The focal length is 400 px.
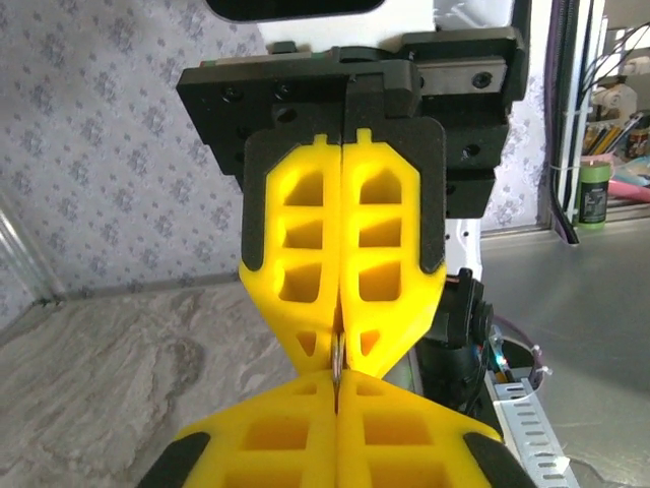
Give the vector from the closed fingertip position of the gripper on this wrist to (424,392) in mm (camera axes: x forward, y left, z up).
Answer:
(359, -106, -134)

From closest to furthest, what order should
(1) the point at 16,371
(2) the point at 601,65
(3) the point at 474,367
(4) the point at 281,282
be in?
(4) the point at 281,282, (3) the point at 474,367, (2) the point at 601,65, (1) the point at 16,371

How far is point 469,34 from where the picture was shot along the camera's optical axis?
115 mm

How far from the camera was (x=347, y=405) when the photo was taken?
0.073m

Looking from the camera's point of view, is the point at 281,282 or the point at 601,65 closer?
the point at 281,282

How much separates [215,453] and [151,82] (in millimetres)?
701

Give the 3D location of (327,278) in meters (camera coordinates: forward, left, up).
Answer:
(0.097, 0.001, -0.008)

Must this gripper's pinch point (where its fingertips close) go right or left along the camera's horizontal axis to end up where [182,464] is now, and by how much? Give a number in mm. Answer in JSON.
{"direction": "left", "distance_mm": 23}

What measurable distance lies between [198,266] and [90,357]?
258 mm

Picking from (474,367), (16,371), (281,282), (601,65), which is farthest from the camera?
(16,371)

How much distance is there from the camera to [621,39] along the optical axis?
1.804 feet

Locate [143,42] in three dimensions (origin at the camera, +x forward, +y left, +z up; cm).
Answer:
(60.7, 28.7, 31.1)

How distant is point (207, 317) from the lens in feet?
2.143

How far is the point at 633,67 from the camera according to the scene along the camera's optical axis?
915 mm

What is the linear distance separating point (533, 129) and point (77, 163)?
0.788m

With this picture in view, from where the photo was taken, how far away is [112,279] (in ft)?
2.751

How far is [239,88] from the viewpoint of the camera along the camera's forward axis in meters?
0.115

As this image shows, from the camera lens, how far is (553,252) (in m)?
0.645

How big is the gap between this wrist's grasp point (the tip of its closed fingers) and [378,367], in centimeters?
1.2

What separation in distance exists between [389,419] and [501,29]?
10.9cm

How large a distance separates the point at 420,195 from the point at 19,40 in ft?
2.556

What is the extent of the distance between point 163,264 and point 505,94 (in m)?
0.803

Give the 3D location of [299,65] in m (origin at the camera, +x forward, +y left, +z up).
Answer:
(0.114, 0.009, 0.052)

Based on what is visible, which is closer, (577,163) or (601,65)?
(601,65)

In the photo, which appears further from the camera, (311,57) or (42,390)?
(42,390)

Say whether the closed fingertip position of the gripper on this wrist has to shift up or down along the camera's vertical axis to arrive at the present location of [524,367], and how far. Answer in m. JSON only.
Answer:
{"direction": "down", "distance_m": 0.111}

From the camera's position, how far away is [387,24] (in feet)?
0.390
